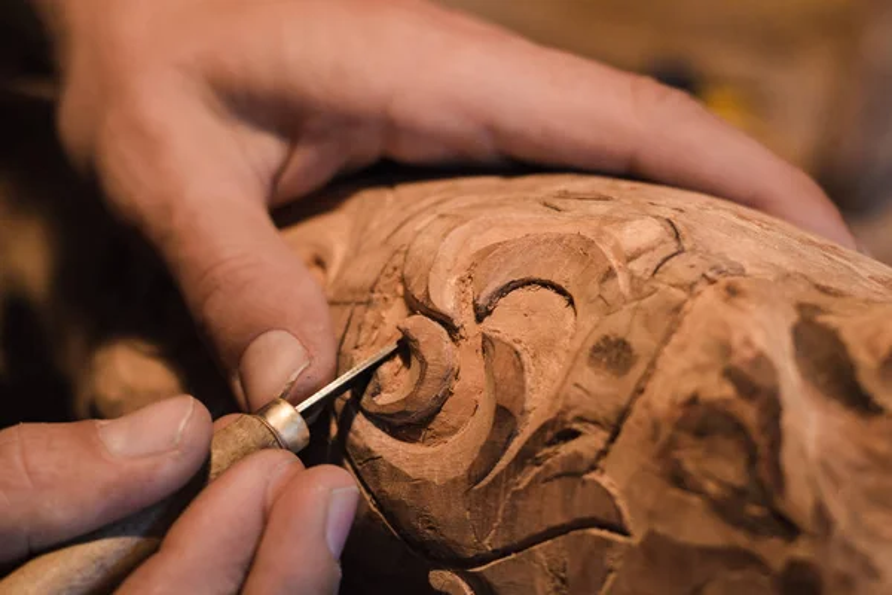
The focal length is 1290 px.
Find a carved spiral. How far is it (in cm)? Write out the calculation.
Position in the image: (414, 377)
Opposite edges: (385, 423), (443, 329)
Span in pixels = √((443 - 385)² + (423 - 329)²) = 110 px
Physical span ≈ 2.0 cm
Depth = focal length · physical span / span in pixels = 1290 · 2.0 / 110 = 23.5 cm
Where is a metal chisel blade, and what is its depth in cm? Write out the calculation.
Position in the image: (348, 378)
Opposite edges: (298, 411), (399, 344)
Span in pixels = √((399 - 298)² + (411 - 344)²) = 121 px
Physical span ≈ 2.2 cm
Depth = focal length · physical span / span in pixels = 1290 · 2.2 / 121 = 23.5 cm
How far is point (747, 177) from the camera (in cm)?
28.8
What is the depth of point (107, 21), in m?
0.294
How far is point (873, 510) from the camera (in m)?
0.196
